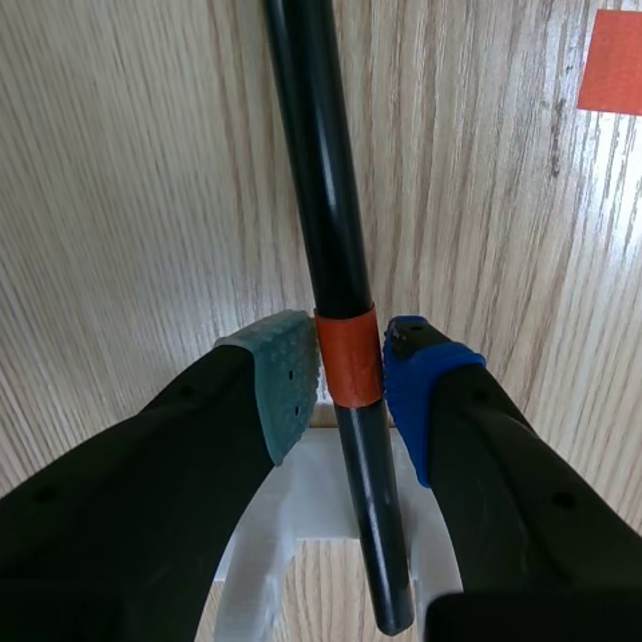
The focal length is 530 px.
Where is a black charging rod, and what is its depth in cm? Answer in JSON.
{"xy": [313, 175], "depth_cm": 9.1}
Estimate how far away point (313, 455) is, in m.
0.149
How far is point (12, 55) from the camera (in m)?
0.101
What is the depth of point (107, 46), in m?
0.101
